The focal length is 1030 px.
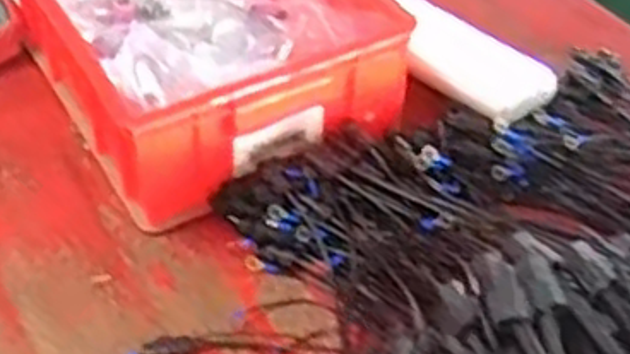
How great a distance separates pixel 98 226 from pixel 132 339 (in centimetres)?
13.3

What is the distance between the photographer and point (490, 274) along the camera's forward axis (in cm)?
77.1

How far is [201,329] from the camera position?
889mm

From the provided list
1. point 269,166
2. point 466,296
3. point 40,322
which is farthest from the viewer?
point 269,166

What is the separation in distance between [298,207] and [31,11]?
0.438 m

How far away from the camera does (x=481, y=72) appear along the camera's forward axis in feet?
3.491

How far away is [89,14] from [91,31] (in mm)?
20

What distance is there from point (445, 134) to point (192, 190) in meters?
0.253

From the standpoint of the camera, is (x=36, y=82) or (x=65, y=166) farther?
(x=36, y=82)

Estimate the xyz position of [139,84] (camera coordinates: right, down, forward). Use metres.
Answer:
(-0.166, -0.087, 0.958)

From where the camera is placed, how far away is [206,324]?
89.5 cm

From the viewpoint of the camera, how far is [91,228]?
0.968 meters

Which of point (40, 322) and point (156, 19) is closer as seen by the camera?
point (40, 322)

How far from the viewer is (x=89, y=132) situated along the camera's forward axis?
105.8cm

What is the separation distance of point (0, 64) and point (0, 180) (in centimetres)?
20.9

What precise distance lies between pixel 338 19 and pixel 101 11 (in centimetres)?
24.8

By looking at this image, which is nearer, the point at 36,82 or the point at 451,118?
the point at 451,118

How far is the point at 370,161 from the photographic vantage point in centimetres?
98.8

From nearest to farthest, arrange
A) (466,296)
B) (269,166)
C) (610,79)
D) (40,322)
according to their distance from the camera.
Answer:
(466,296) → (40,322) → (269,166) → (610,79)

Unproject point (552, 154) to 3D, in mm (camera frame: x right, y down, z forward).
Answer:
(227, -22, 1016)

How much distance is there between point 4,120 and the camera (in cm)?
108.6

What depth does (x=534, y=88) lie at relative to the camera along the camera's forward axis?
3.475 ft

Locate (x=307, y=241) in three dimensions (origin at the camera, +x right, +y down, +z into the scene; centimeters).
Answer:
(-0.7, 5.9, 93.7)
